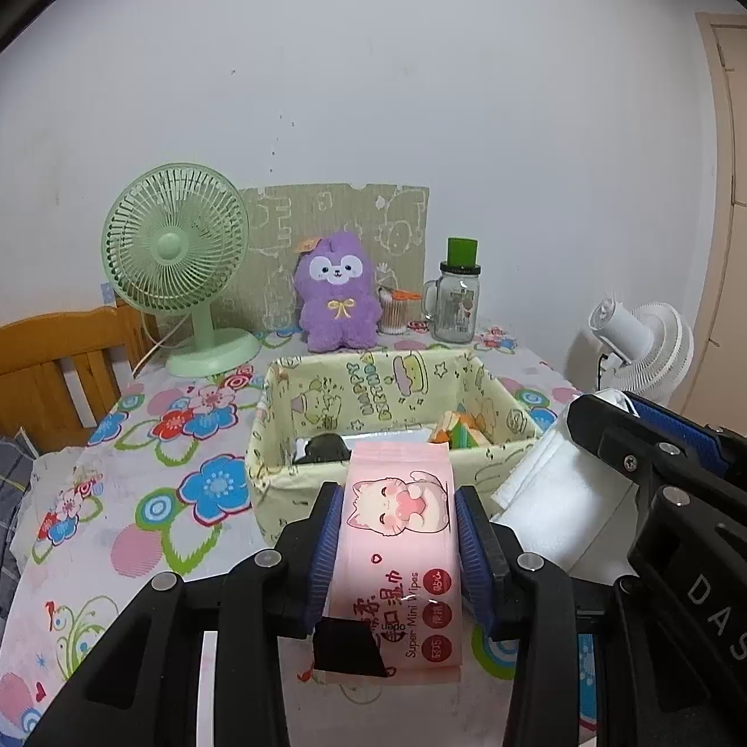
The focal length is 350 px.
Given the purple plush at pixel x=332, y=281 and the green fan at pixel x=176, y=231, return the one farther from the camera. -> purple plush
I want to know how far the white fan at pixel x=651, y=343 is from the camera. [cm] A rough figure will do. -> 67
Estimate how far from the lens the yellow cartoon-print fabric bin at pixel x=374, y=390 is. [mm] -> 337
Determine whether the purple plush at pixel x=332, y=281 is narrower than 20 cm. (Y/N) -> Y
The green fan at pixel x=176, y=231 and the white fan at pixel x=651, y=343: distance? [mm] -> 940
